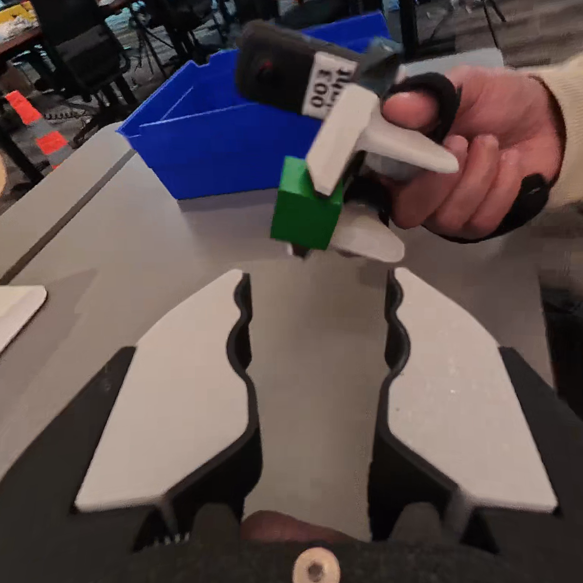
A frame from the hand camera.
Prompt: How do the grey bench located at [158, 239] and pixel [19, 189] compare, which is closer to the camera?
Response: The grey bench located at [158, 239]

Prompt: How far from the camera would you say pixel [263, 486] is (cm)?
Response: 23.6 cm

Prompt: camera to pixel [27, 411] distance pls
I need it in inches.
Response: 13.6 in

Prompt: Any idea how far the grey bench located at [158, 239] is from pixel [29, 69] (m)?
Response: 5.291 m

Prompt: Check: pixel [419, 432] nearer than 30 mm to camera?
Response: No

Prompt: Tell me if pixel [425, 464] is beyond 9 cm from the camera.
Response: No

